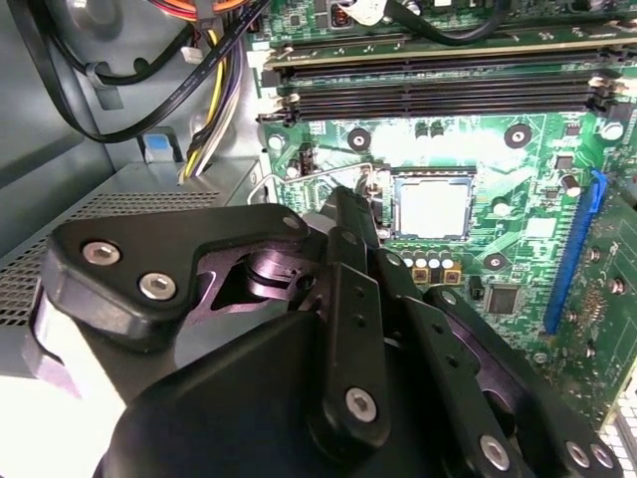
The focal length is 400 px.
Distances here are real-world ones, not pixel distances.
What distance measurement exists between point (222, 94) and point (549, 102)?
14.9cm

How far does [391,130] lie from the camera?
195mm

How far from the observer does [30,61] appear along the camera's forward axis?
0.624 feet

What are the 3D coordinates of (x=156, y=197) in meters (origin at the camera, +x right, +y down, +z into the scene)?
(-0.082, -0.020, 0.201)

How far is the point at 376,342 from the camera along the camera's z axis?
0.079 meters

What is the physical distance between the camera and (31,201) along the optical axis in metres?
0.195

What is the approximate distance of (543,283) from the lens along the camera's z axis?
0.229m

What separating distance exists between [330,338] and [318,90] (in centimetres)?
14.3

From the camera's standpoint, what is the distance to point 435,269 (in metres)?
0.232

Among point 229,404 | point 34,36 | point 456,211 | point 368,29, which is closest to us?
point 229,404

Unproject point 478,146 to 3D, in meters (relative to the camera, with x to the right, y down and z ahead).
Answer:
(0.078, -0.044, 0.191)

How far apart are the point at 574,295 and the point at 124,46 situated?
0.889ft

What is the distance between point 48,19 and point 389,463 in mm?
253

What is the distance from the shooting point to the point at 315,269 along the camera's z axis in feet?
0.369

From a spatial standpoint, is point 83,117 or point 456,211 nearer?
point 456,211

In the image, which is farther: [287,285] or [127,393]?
[287,285]

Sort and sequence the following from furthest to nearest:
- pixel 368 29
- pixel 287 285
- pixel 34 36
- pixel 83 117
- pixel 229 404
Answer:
pixel 83 117 → pixel 368 29 → pixel 34 36 → pixel 287 285 → pixel 229 404

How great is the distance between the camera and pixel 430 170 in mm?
201

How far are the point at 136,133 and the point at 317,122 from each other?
88mm

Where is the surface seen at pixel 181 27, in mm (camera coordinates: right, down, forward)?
(-67, -104, 194)

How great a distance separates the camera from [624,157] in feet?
0.593

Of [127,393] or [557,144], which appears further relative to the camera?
[557,144]

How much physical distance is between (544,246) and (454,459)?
0.185m
